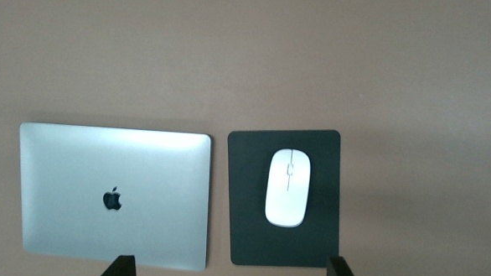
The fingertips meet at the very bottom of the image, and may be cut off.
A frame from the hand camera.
Is the closest approach of the TCP's axis to the mouse at x=287, y=187 within 50 mm? Answer yes or no.
no
How far to the left or right of where the gripper is pointing is the laptop at x=114, y=195 in mm? Roughly is fine. Digits only. Count left as positive.
+203
Would the laptop at x=114, y=195 remain out ahead of the end effector after it moves 700 mm forward? Answer yes or no.
no
Determine if the end effector, advanced 100 mm along its pointing direction, would still be short of the mouse at x=287, y=187. Answer yes or no.
yes
